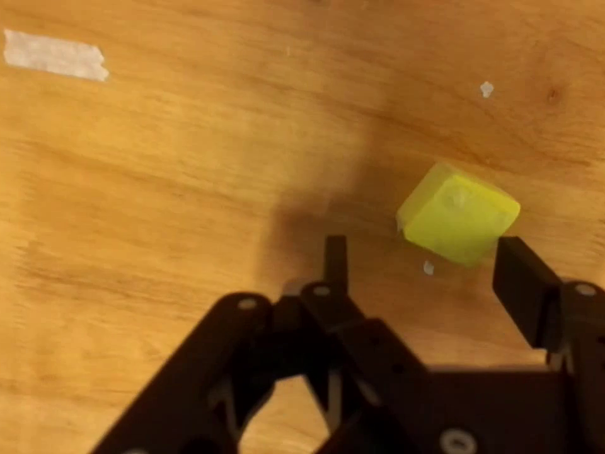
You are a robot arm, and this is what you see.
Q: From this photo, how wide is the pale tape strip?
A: My estimate is 0.5 in.
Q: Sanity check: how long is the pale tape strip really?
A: Estimated 1.6 in.
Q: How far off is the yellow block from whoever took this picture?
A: Depth: 6.9 in.
